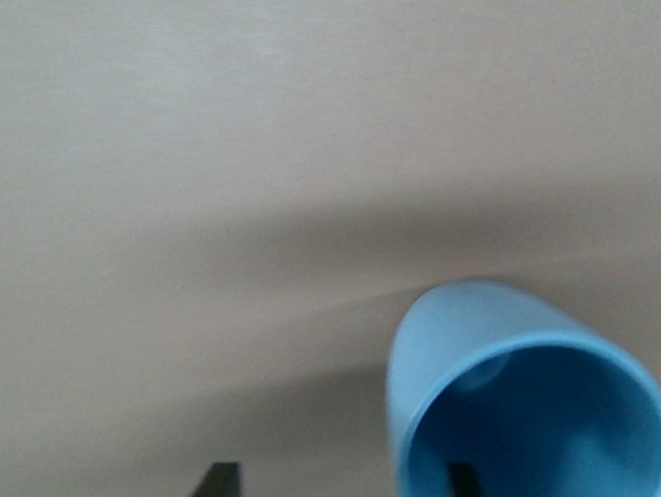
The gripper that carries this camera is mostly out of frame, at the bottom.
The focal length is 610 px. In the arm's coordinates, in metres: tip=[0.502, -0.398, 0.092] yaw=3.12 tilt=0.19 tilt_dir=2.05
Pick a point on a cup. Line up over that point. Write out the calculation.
Cup: pixel (505, 386)
Spot straight below the gripper: (333, 350)
Error right in the image: about 0.070 m
Error up in the image: about -0.011 m
Image right, in the arm's axes = (cos(yaw), sin(yaw)) = (cos(3.12), sin(3.12)) = (-1.000, 0.022)
Image up, in the arm's axes = (-sin(yaw), cos(yaw)) = (-0.022, -1.000)
Move = error right * image right + error up * image up = 0.070 * (-1.000, 0.022) + (-0.011) * (-0.022, -1.000) = (-0.070, 0.013) m
Target = tip + move = (0.502, -0.398) + (-0.070, 0.013) = (0.432, -0.385) m
Distance to move = sqrt((-0.070)^2 + 0.013^2) = 0.071 m
Lined up before moving (within 0.02 m)? 0.071 >= 0.02, so no
